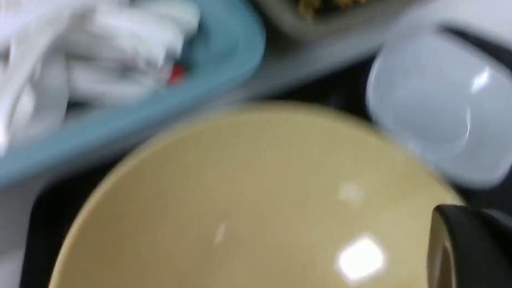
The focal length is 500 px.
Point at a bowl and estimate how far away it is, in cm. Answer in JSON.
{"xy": [268, 206], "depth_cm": 30.5}
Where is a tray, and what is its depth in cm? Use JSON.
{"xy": [224, 53], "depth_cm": 27.4}
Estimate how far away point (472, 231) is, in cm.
10.0
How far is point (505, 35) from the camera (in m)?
0.452
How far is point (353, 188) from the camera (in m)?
0.301
